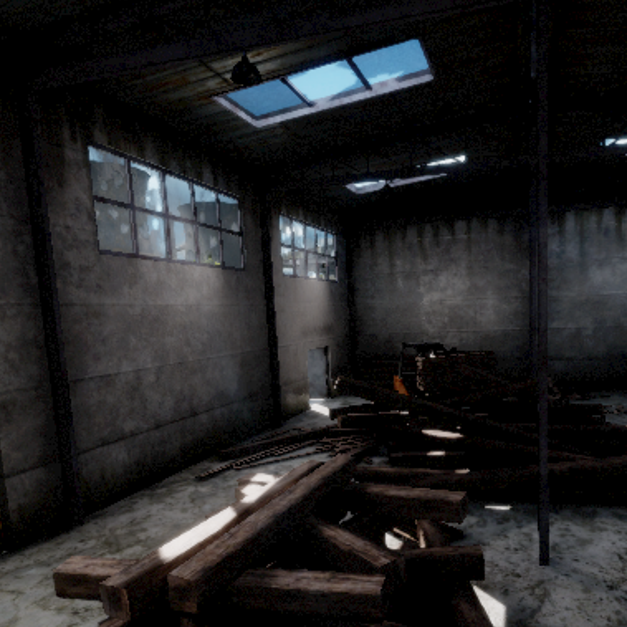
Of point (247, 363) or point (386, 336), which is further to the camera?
point (386, 336)

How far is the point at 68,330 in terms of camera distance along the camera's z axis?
32.9 feet

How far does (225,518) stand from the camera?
435 cm

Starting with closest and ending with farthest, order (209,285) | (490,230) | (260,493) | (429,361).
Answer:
(260,493), (209,285), (429,361), (490,230)

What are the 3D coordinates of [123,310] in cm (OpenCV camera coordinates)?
(-374, 1, 1131)

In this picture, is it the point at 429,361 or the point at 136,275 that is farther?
the point at 429,361

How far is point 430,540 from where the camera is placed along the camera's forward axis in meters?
5.62

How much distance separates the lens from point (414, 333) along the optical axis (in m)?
23.4

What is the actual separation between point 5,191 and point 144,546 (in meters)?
5.95

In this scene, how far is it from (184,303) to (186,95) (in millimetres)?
4412

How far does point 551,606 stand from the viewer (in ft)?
18.0

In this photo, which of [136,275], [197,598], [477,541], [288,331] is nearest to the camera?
[197,598]

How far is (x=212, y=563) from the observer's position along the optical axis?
11.7 ft

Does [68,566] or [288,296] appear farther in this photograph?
[288,296]

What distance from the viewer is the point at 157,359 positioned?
12138mm

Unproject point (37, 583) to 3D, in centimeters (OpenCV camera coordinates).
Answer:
(-377, 374, 744)

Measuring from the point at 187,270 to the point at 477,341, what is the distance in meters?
13.6

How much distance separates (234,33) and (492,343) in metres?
17.2

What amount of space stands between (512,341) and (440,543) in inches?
699

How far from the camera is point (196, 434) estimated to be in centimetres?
1316

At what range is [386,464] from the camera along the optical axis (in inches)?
465

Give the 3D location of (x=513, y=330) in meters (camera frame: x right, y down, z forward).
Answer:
(8.54, 0.72, 21.73)

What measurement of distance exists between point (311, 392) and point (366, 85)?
13.0 metres
